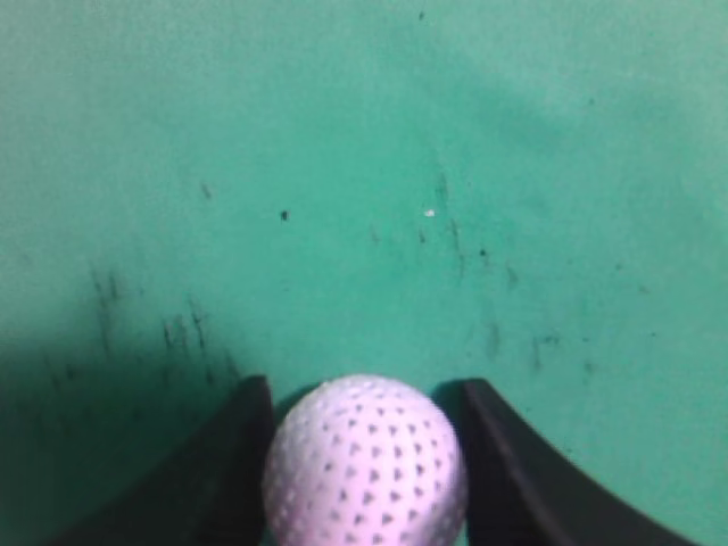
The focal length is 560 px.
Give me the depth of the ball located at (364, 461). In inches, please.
3.8 inches

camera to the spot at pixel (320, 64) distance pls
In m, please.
0.114 meters

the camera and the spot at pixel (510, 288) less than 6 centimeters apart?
no

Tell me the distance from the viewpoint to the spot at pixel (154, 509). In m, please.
0.070 meters

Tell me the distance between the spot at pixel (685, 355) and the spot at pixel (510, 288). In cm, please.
4.2 centimeters

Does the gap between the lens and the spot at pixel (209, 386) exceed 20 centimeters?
no

